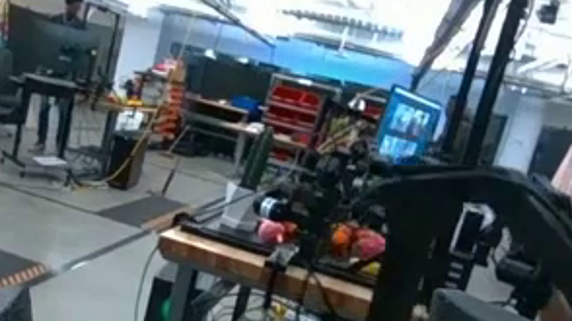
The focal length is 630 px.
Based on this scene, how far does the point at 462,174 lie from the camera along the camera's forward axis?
0.68m

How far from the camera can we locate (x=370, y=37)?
557.9 cm

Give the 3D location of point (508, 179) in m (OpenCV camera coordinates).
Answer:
(0.218, 0.021, 0.668)

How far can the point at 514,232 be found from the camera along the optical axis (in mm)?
656

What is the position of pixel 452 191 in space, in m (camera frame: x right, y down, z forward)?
(0.168, 0.034, 0.683)

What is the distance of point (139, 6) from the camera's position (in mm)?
5677

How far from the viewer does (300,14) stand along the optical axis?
5.65 meters

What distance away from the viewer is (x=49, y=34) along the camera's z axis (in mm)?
5477

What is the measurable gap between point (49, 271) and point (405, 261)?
343.8 centimetres

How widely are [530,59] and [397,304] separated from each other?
513.4cm

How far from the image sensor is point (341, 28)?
5.61 m

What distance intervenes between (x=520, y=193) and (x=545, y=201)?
2.3cm

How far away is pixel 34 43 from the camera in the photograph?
17.939 feet

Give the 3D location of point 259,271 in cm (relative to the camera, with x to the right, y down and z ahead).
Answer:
(-8.0, 32.2, 181.8)

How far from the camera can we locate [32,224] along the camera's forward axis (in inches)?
179.68
